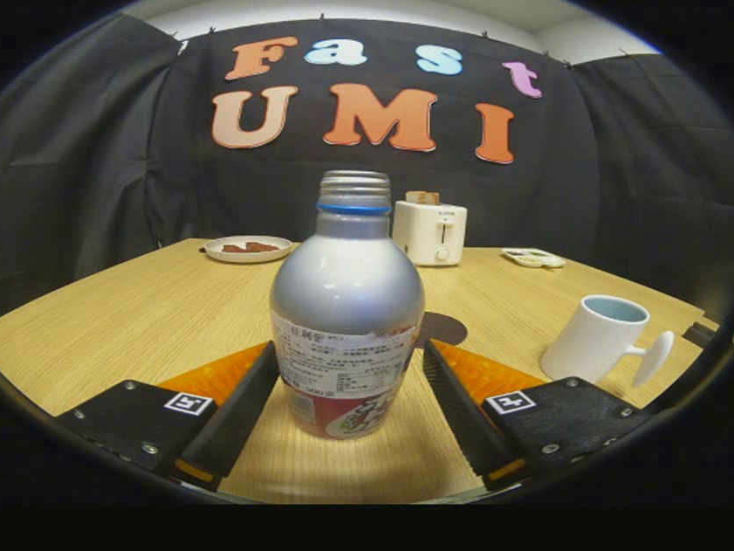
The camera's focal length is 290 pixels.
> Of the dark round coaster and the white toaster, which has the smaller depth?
The nearer to the camera, of the dark round coaster and the white toaster, is the dark round coaster.
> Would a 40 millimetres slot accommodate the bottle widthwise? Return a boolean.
False
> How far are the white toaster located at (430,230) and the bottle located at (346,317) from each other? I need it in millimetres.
The 3D distance between the white toaster and the bottle comes to 468 millimetres.
